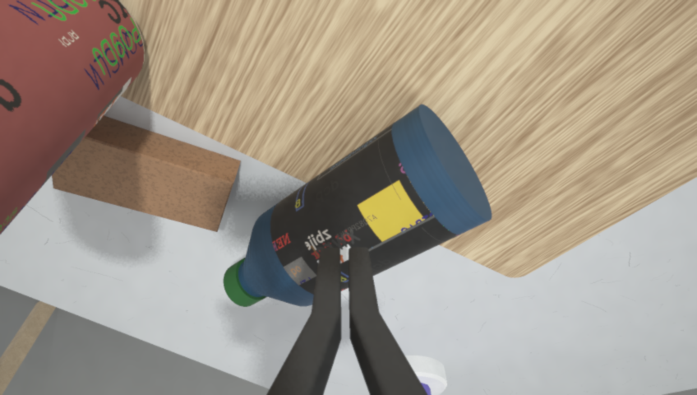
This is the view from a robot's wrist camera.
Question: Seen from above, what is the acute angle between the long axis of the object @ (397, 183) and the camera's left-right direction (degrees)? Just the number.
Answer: 41

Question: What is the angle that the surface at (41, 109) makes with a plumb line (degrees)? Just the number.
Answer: 0

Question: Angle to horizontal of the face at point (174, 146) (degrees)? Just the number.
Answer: 90

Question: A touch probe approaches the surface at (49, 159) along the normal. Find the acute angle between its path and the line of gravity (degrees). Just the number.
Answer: 90

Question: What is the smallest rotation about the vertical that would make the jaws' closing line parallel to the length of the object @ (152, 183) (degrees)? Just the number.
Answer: 25

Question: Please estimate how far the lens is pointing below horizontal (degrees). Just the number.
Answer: 46

